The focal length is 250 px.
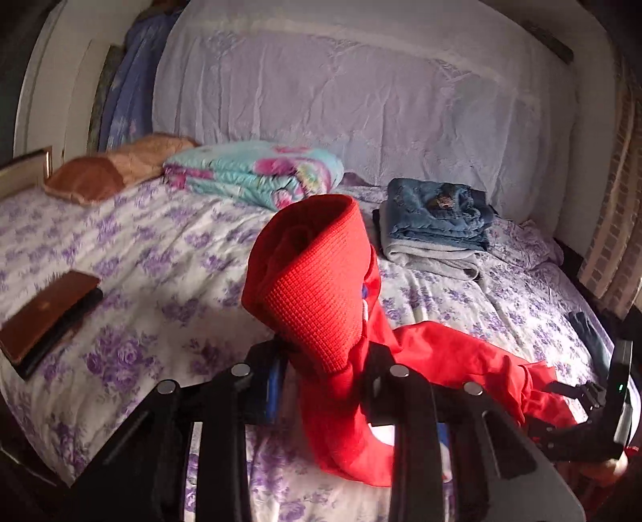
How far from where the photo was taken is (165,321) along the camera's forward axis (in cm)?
19.8

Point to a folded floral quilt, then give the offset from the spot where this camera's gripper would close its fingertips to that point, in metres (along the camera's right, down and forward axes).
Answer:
(256,173), offset (-0.141, -0.239, 0.390)

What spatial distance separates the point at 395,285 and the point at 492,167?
71.4 centimetres

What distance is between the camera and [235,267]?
30.8 centimetres

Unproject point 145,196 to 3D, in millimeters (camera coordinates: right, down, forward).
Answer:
(-380, -146, 430)

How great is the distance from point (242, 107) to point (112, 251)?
2.538 ft

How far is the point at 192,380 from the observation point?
0.15m

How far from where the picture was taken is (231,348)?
19.5cm

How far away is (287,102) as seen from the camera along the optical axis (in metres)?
0.76

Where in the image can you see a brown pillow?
[108, 173]

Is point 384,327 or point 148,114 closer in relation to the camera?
point 384,327

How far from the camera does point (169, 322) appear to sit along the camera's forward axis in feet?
0.65

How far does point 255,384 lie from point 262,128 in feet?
3.13

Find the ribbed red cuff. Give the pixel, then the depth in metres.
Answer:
(317, 276), 0.073 metres

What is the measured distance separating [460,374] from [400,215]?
0.31 meters

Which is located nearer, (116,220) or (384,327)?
(384,327)

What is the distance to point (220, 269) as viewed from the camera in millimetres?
297

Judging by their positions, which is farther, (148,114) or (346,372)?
(148,114)

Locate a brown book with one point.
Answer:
(44,317)

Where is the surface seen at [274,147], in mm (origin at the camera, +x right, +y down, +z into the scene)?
(-137, -359, 697)

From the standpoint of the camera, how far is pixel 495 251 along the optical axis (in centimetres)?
65.4
